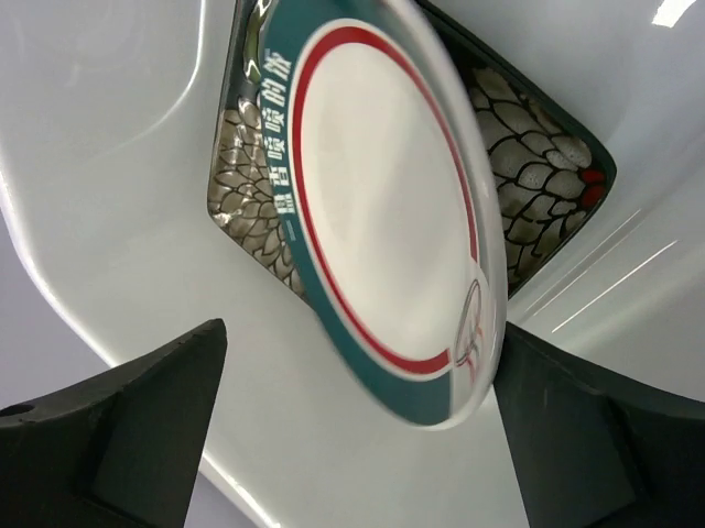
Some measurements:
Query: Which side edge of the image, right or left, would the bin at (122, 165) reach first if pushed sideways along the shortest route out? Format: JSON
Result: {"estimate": "left"}
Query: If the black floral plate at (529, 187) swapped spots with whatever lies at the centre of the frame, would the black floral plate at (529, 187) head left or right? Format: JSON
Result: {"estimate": "left"}
